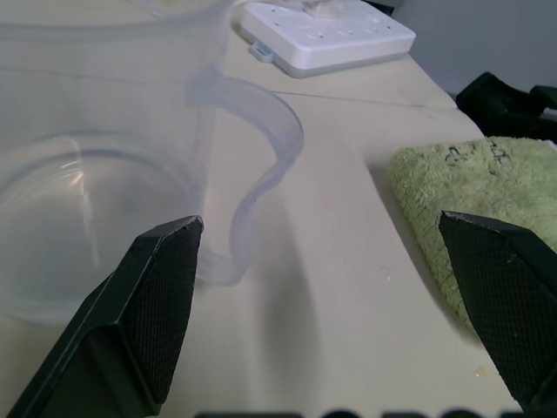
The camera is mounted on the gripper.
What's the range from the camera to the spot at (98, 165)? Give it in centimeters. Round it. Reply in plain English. In this image, the depth of the spot at (98, 165) is roughly 18 centimeters.
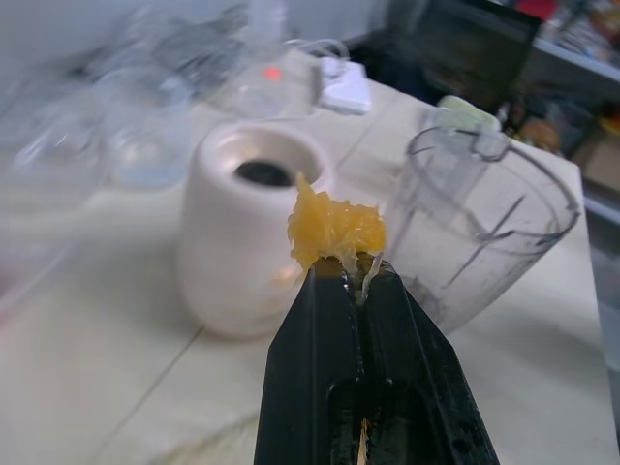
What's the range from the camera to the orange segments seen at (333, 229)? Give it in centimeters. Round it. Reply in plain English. In this image, the depth of the orange segments seen at (333, 229) is roughly 9 centimeters.
